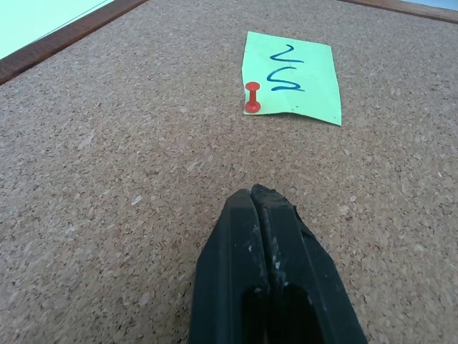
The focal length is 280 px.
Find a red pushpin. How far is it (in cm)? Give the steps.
Pixel: (252, 97)
Edge pixels: (252, 82), (252, 112)
Span in the image = 112 - 82 = 30 px
Physical span ≈ 1.4 cm
Distance = focal length * physical span / span in the image = 280 * 1.4 / 30 = 13.1 cm
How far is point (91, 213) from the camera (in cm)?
10.1
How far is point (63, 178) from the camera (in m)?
0.11
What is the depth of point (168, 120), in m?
0.13
